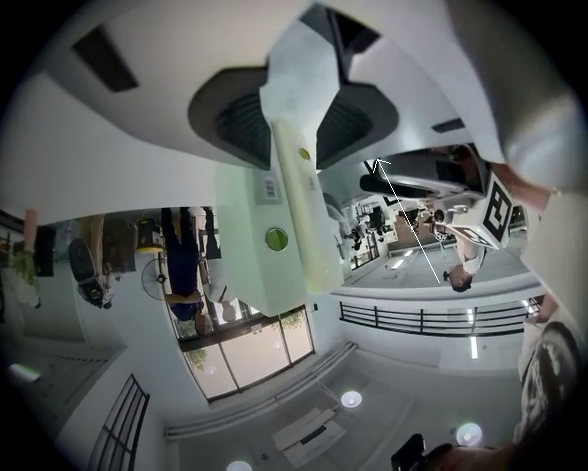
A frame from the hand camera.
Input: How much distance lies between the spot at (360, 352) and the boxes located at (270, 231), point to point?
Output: approximately 5.58 m
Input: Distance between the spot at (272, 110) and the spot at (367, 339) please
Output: approximately 5.32 m
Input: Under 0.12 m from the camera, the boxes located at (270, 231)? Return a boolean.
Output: false
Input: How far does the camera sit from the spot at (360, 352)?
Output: approximately 3.56 m
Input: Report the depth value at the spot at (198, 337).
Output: approximately 2.30 m
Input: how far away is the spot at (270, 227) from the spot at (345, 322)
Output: approximately 5.23 m
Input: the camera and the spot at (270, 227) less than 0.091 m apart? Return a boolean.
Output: false
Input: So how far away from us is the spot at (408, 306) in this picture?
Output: approximately 2.30 m
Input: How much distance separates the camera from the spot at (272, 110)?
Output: approximately 0.19 m
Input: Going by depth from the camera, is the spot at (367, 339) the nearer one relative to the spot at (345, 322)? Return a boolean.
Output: true
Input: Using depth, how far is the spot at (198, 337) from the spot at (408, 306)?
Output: approximately 4.63 m
